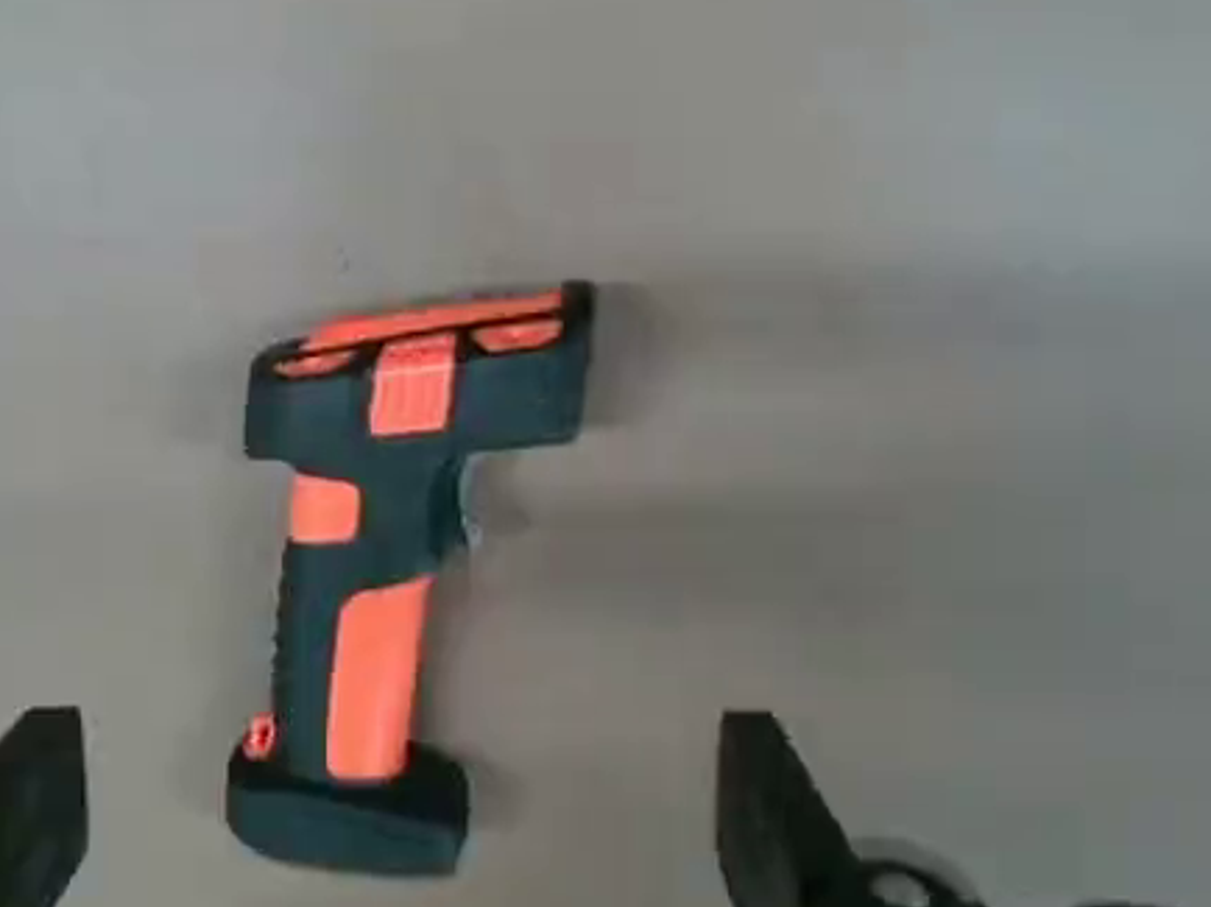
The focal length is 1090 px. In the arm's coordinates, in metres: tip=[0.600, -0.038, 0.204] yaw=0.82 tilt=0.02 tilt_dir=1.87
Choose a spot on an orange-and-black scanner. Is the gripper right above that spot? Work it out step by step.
Orange-and-black scanner: at (378, 408)
Spot straight below the gripper: (440, 492)
Error right in the image ≈ -0.017 m
Error up in the image ≈ 0.025 m
Image right, in the arm's axes = (cos(yaw), sin(yaw)) = (cos(0.82), sin(0.82)) = (0.682, 0.731)
Image up, in the arm's axes = (-sin(yaw), cos(yaw)) = (-0.731, 0.682)
Move = error right × image right + error up × image up = -0.017 × (0.682, 0.731) + 0.025 × (-0.731, 0.682) = (-0.030, 0.005) m
Target = tip + move = (0.600, -0.038) + (-0.030, 0.005) = (0.570, -0.033) m
Distance to move = √((-0.030)² + 0.005²) = 0.030 m
Lined up (within 0.02 m)? 0.030 ≥ 0.02, so no
